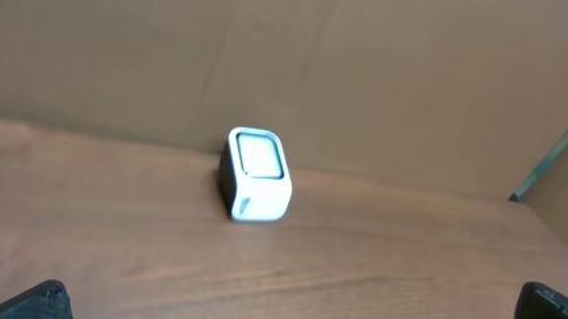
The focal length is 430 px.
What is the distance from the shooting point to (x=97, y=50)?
59.0 cm

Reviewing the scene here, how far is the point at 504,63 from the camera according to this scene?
0.788 meters

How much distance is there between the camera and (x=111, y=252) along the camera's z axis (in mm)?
494

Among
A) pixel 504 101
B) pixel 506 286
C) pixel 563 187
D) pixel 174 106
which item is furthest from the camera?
pixel 563 187

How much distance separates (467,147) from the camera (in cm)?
90.5

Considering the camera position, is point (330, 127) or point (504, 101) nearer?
point (330, 127)

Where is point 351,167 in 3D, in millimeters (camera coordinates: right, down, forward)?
(134, 16, 850)

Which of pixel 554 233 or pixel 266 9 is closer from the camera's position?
pixel 266 9

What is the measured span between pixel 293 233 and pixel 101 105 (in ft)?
1.139

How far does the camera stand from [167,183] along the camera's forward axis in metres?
0.629

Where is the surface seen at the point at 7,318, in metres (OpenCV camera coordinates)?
(-0.051, 0.029, 0.078)

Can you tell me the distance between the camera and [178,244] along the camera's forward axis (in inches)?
21.40

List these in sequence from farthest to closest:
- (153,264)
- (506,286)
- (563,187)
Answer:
(563,187) > (506,286) > (153,264)

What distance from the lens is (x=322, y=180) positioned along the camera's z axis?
0.801m

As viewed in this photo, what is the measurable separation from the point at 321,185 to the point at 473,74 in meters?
0.351

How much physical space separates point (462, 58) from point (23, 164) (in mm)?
714

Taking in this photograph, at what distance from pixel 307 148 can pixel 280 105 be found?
0.366 ft

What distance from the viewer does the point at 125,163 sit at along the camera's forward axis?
62.9cm

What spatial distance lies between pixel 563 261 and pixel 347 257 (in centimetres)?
56.8

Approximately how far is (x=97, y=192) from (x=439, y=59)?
0.593 meters

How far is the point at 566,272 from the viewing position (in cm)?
87.2

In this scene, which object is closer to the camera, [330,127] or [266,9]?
[266,9]

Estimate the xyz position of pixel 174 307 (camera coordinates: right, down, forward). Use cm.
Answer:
(-12.0, 16.2, 46.8)
